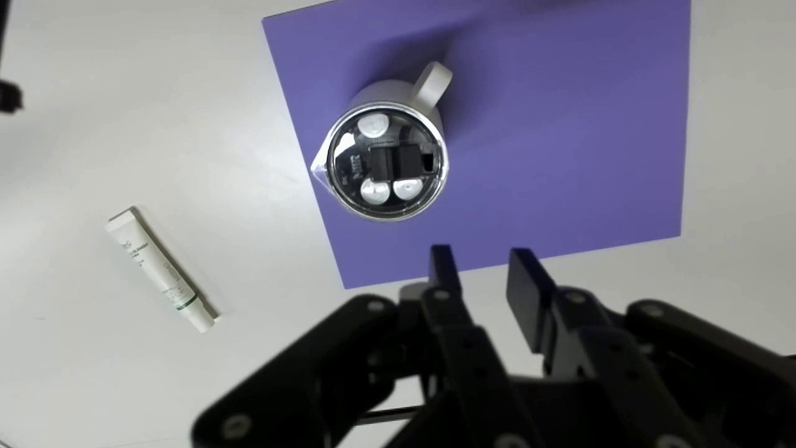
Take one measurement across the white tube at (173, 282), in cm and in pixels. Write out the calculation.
Real size ≈ 14.2 cm
Endpoints: (115, 217), (211, 326)
Apparent size = sqrt((211 - 115)^2 + (326 - 217)^2) = 145 px
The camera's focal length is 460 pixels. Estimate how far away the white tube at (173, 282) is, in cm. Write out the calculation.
Distance = focal length * real size / apparent size = 460 * 14.2 / 145 = 45.0 cm
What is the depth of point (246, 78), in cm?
38.2
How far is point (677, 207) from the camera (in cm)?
41.7
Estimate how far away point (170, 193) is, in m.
0.432
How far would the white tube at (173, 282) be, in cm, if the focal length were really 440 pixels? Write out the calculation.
Distance = focal length * real size / apparent size = 440 * 14.2 / 145 = 43.1 cm
